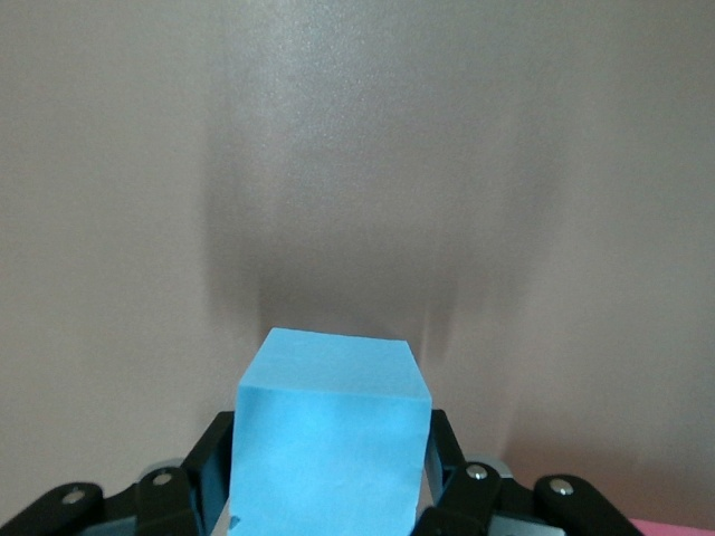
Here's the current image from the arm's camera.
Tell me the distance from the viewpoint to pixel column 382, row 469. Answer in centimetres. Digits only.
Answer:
13.1
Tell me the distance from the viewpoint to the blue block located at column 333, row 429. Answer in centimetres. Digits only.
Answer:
12.9
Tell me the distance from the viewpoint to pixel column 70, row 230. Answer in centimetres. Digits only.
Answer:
17.8
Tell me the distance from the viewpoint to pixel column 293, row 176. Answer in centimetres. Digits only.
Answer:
17.7
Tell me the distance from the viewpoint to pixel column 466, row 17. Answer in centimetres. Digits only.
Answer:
16.9
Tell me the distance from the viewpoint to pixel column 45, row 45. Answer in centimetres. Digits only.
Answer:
16.7
